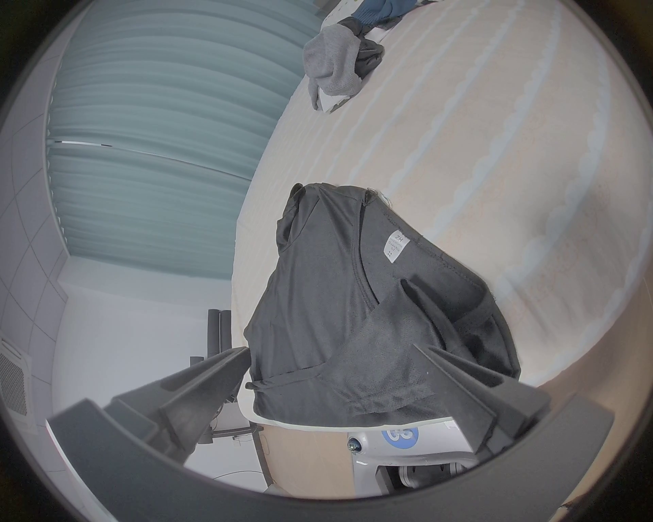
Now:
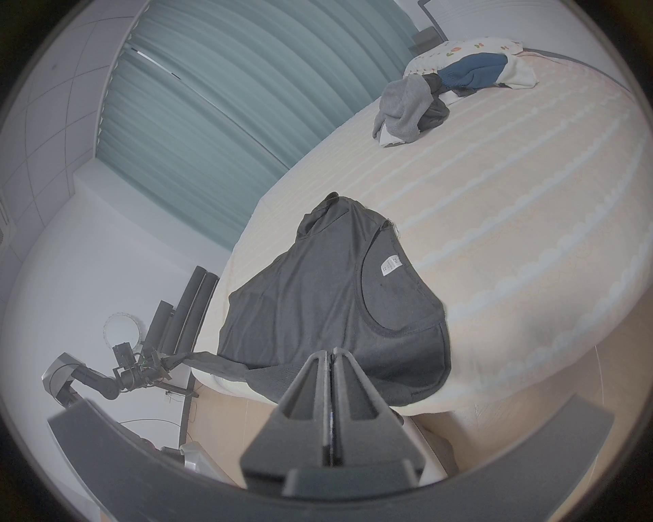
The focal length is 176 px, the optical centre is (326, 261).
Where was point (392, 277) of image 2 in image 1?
[404, 261]
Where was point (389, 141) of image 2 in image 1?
[332, 103]
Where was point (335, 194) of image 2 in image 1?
[298, 185]
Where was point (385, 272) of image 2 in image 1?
[392, 258]
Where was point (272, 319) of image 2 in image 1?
[289, 349]
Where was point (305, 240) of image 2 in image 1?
[289, 250]
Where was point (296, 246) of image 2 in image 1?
[282, 259]
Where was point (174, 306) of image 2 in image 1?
[205, 356]
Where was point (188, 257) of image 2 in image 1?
[196, 304]
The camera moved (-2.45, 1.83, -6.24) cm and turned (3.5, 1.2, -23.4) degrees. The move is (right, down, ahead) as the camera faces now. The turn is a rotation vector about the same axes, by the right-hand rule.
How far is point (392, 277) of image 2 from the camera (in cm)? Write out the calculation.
Same point in image 1: (404, 261)
Lens distortion: small
Without the rotation = (404, 261) rotated by (-3.5, -1.2, 23.4) degrees = (392, 302)
Disparity in y = 302 - 277 = 25 px
Pixels from centre = 302 - 261 = 41 px
Depth = (focal length · move down - pixels from centre · move ahead) / disparity = (176 · 1.83 - 41 · (-6.24)) / 25 = (322.08 - (-255.84)) / 25 = 577.92 / 25 = 23.1 cm
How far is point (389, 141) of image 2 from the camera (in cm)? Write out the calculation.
Same point in image 1: (332, 103)
Lens distortion: too large to triangulate
Estimated depth ≈ 39.5 cm
